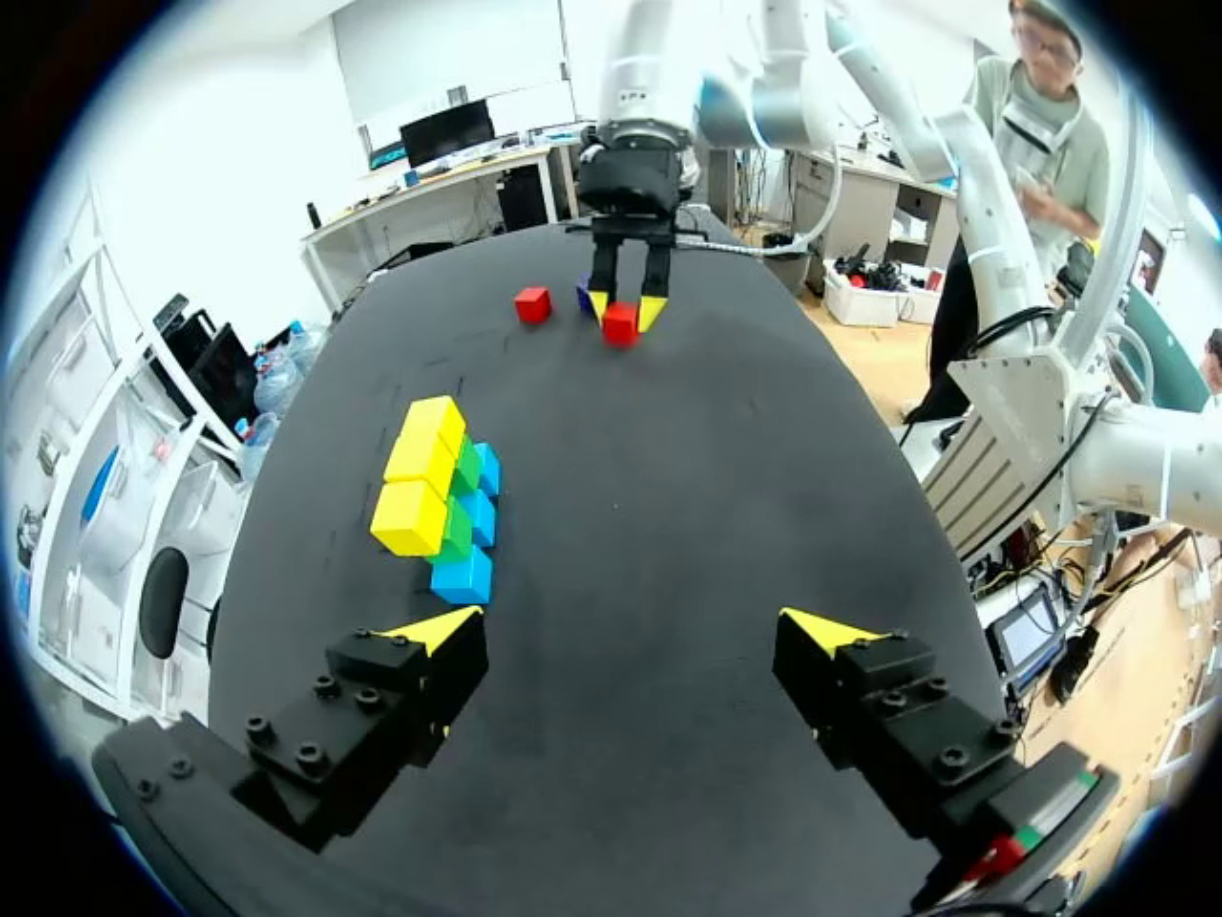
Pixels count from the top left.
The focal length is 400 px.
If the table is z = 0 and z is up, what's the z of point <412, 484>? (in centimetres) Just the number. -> 8.7
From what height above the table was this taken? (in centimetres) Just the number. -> 23.8
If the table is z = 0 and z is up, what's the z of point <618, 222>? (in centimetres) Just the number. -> 11.7
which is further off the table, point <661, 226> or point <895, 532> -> point <661, 226>
